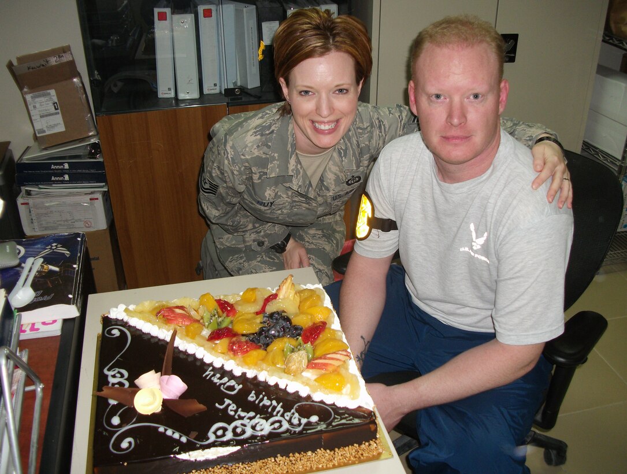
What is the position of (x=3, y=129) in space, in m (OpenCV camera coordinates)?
(-1.50, -0.52, 2.60)

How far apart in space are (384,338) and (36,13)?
2165mm

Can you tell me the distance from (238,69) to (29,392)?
1.77m

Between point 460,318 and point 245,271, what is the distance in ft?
2.66

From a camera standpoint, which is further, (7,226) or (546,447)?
(7,226)

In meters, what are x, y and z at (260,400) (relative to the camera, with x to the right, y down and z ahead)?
(-0.10, 0.31, 1.03)

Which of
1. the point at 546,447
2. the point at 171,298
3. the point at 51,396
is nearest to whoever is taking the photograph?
the point at 51,396

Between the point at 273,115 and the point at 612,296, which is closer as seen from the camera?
the point at 273,115

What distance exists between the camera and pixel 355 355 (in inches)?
53.9

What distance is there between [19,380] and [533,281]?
1002 mm

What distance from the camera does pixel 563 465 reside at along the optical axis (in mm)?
1808

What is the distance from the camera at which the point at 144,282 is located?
264 centimetres

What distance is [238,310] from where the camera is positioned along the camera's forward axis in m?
1.27

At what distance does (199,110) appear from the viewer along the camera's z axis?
2.34 m

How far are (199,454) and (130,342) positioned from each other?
0.35m

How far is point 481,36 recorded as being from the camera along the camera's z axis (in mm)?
1158

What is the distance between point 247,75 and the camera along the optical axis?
245 cm

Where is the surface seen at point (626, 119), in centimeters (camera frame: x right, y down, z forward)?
(148, -56, 253)

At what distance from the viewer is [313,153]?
1.84m

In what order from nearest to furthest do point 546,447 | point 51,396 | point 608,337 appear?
point 51,396, point 546,447, point 608,337

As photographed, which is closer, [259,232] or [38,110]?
[259,232]

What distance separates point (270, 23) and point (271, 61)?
0.17 metres

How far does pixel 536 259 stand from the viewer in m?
1.14
